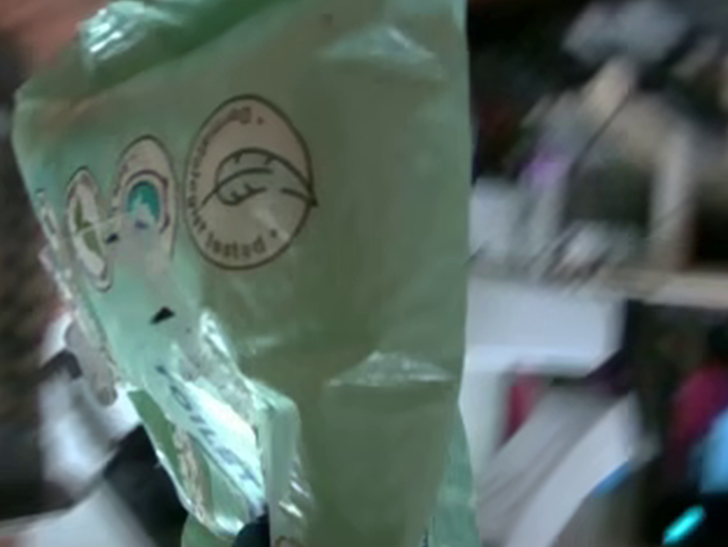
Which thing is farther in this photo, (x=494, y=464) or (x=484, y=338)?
(x=494, y=464)

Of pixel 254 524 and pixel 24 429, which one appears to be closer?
pixel 254 524

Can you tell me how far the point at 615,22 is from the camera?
0.964 ft

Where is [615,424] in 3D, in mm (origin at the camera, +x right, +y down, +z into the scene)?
(174, 105, 534)

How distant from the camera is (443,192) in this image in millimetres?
72

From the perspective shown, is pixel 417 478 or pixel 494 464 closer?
pixel 417 478

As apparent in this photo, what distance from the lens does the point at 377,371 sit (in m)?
0.067

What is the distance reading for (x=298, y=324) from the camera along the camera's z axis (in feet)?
0.228

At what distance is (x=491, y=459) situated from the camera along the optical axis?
0.495 m

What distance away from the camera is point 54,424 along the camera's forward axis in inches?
17.20

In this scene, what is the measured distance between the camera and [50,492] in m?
0.431

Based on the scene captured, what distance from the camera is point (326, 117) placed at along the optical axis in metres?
0.069

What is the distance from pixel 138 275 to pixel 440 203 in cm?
4.3

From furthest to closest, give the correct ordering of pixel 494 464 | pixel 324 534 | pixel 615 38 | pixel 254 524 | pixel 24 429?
pixel 494 464, pixel 24 429, pixel 615 38, pixel 254 524, pixel 324 534

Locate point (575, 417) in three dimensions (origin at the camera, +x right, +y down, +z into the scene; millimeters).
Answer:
(144, 99, 522)

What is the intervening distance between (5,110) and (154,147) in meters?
0.393

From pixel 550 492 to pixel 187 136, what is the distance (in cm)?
45.5

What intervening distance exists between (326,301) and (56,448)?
0.423m

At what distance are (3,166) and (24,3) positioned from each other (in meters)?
0.097

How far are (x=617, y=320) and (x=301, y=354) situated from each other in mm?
502

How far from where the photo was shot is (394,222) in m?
0.069

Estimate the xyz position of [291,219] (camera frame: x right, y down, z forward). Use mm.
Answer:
(-7, -5, 70)

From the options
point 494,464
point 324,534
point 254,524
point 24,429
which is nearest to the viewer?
point 324,534
